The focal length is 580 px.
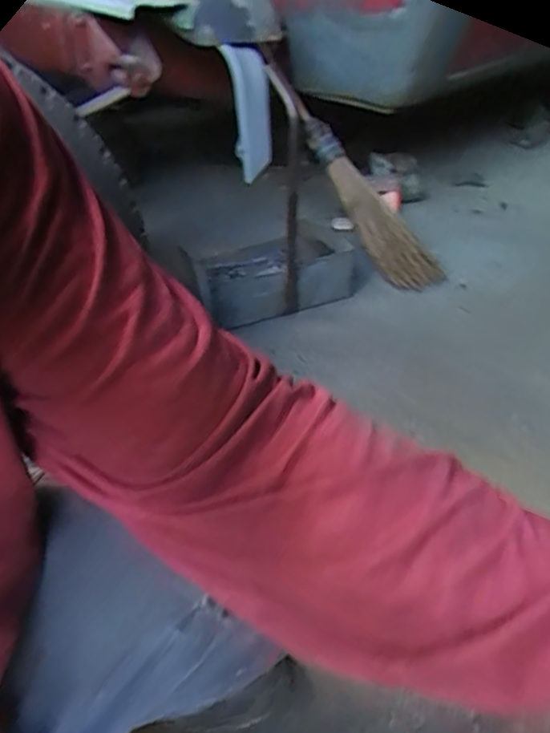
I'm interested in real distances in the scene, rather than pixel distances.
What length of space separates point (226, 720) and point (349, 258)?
1.07m

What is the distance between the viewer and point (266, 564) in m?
0.29

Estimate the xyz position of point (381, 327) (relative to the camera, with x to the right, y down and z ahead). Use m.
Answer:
(0.267, -0.098, 1.453)

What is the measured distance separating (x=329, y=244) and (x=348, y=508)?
1281mm

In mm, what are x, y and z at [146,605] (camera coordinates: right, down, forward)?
(-82, 152, 367)

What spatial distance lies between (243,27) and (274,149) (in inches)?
9.66

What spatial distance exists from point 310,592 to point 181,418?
0.11 metres

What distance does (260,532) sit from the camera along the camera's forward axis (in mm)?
285

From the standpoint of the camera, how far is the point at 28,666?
37.9cm

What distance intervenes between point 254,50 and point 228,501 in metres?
1.07

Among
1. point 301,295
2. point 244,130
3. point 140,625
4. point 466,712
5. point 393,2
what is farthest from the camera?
point 301,295

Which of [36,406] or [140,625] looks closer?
[36,406]

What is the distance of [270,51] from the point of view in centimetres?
131.1

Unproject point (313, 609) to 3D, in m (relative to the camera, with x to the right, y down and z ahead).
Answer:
(0.019, 0.123, 0.292)

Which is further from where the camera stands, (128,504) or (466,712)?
(466,712)

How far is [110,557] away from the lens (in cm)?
37.2

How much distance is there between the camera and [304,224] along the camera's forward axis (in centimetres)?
155.8

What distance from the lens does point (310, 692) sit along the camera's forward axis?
2.409 ft

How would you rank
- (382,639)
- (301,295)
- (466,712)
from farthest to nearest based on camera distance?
(301,295), (466,712), (382,639)

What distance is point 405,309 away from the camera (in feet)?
4.78

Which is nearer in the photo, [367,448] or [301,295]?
[367,448]

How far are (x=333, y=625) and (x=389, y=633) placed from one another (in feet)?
0.09

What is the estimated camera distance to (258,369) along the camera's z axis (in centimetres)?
31.9
